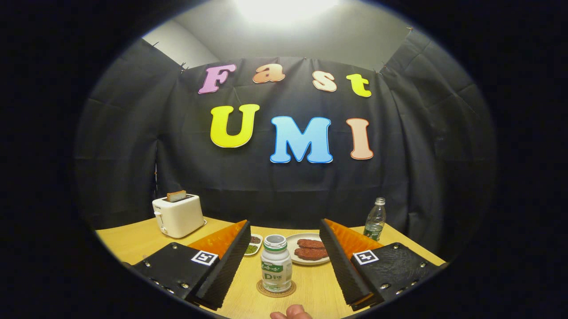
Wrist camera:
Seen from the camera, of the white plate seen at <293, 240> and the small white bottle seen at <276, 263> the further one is the white plate.
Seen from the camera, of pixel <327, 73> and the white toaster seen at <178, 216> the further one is pixel <327, 73>.
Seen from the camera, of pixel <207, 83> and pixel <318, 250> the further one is pixel <207, 83>.
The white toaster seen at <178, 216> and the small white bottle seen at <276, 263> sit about 0.458 m from each other.
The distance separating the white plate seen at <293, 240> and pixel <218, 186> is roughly 0.575 m.
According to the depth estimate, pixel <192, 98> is 0.873 m from the camera.
